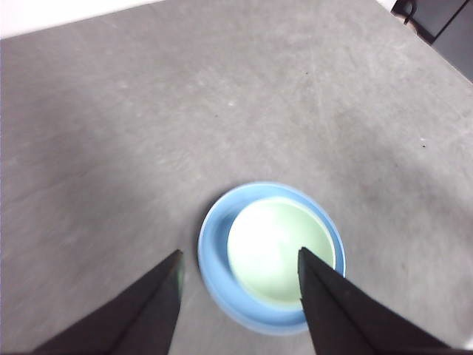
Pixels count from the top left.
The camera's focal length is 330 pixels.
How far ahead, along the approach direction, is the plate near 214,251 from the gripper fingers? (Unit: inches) About 10.7 inches, forward only.
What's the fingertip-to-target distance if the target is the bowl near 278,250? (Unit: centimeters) Close to 35.3 centimeters.
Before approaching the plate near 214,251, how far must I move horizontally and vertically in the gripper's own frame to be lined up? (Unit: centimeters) It's 3.7 centimeters to the left and 17.3 centimeters down in the gripper's frame.
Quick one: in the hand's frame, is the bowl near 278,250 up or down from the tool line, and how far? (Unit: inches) The up/down offset of the bowl near 278,250 from the tool axis, in the tool frame, is 7.3 inches down.
